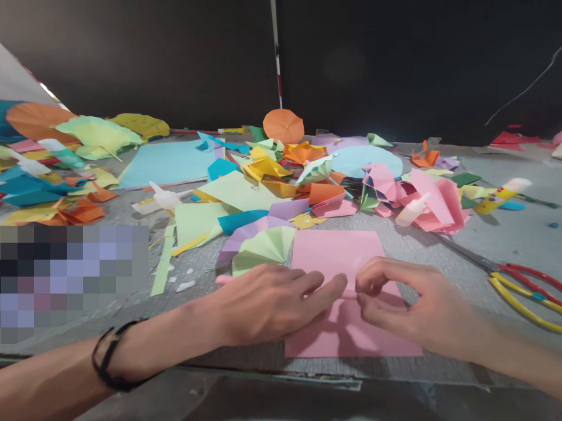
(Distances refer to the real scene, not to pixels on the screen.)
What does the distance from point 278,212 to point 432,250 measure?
0.279 m

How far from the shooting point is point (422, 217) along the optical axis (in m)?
0.322

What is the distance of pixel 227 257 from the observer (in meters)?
0.280

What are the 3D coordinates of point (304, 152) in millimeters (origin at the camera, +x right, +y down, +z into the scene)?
(57, -182, 439)

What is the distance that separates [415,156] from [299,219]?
51.2cm

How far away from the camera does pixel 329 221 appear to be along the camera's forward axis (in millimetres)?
355

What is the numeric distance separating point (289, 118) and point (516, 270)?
71.9cm

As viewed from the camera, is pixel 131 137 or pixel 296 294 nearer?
pixel 296 294

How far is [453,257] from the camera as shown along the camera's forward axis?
0.275 meters

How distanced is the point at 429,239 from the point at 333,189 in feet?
0.703

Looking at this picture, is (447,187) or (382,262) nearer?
(382,262)

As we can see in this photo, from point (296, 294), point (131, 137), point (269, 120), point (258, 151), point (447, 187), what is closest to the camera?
point (296, 294)

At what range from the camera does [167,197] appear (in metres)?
0.342

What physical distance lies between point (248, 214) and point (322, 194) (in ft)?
0.488

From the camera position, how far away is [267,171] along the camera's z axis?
1.571 ft

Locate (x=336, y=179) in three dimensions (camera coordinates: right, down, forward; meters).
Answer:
(0.131, -0.099, 0.429)

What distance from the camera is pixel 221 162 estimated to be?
445 mm

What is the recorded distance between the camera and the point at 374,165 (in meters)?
0.396

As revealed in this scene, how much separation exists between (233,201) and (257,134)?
373 mm

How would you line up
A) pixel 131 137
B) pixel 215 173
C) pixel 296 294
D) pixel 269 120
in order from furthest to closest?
pixel 131 137 → pixel 269 120 → pixel 215 173 → pixel 296 294

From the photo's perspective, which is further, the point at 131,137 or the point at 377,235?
the point at 131,137

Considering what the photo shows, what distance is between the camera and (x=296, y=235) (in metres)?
0.331

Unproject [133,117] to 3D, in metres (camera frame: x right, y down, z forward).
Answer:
(-0.477, -0.410, 0.703)
